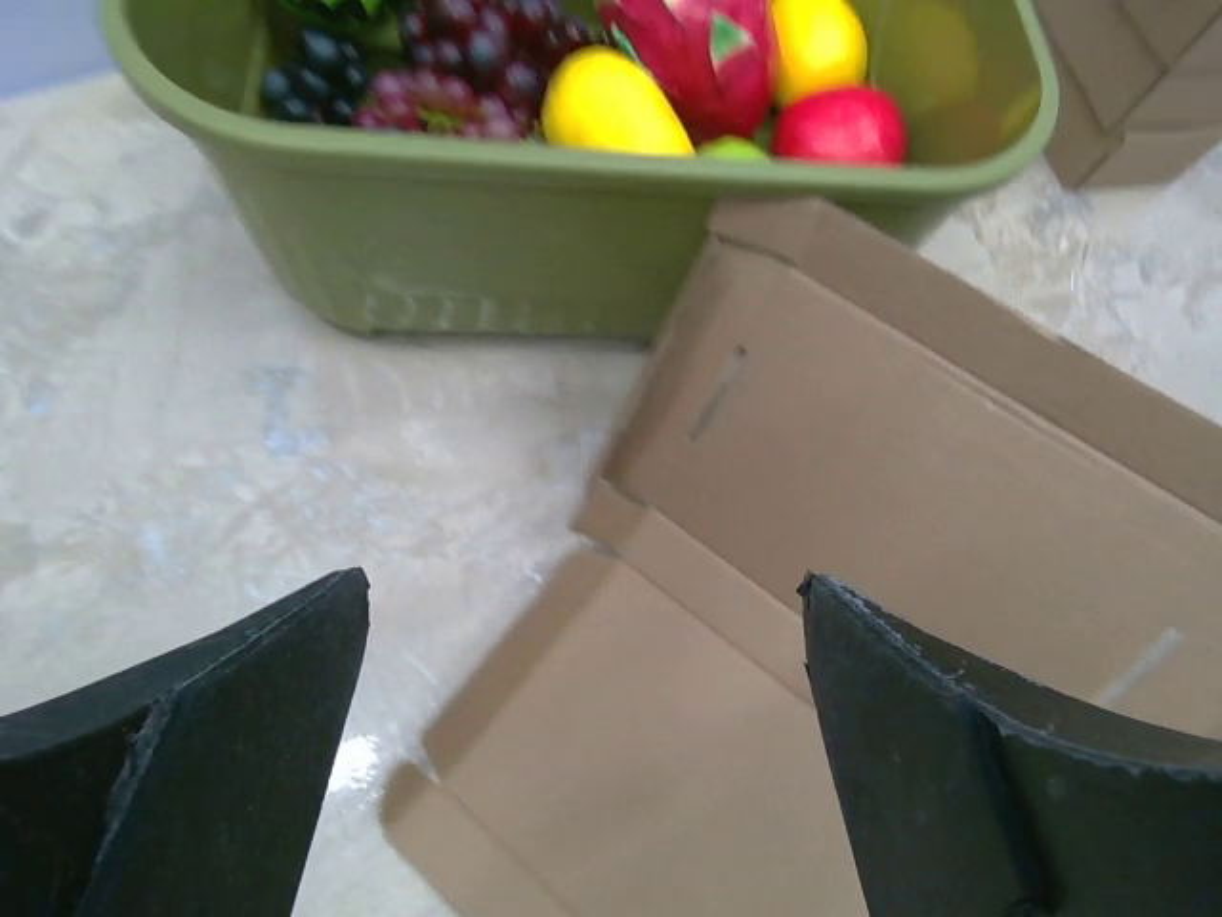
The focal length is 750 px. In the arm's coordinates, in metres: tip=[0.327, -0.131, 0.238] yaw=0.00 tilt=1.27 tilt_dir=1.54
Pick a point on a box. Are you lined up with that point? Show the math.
Box: pixel (842, 415)
Spot straight below the gripper: (549, 709)
Offset right in the image ~ 0.114 m
Offset up in the image ~ 0.107 m
Image right, in the arm's axes = (cos(yaw), sin(yaw)) = (cos(0.00), sin(0.00)) = (1.000, 0.000)
Image up, in the arm's axes = (-sin(yaw), cos(yaw)) = (0.000, 1.000)
Move = offset right * image right + offset up * image up = 0.114 * (1.000, 0.000) + 0.107 * (0.000, 1.000) = (0.114, 0.107) m
Target = tip + move = (0.327, -0.131) + (0.114, 0.107) = (0.441, -0.024) m
Distance to move = sqrt(0.114**2 + 0.107**2) = 0.156 m
Lined up (within 0.02 m)? 0.156 >= 0.02, so no
